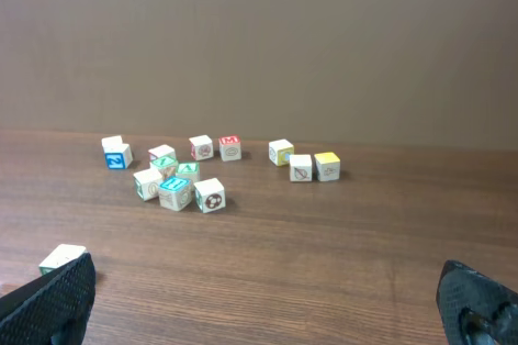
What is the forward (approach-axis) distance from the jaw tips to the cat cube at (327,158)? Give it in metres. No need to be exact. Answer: Roughly 0.38 m.
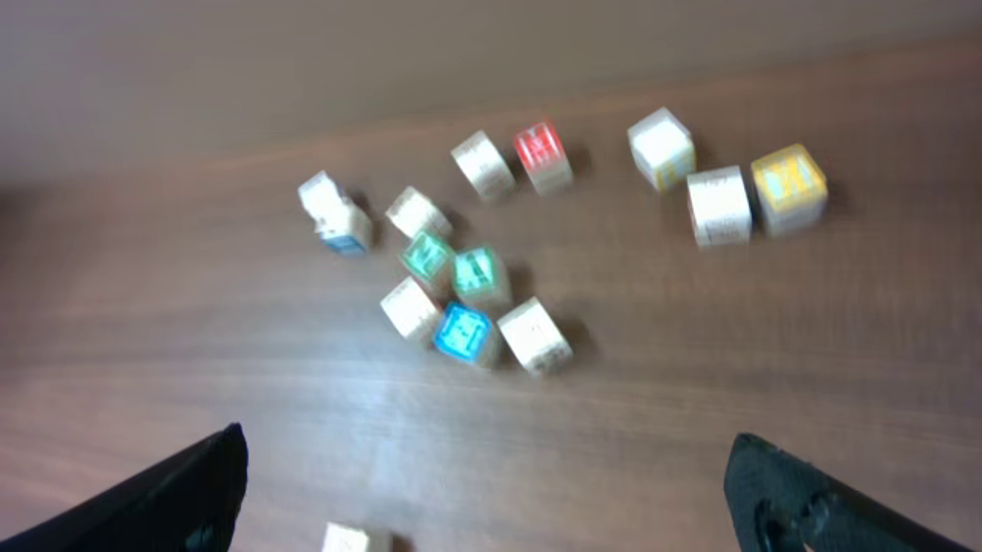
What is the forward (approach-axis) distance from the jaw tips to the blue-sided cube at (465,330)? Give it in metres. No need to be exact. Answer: Roughly 0.21 m.
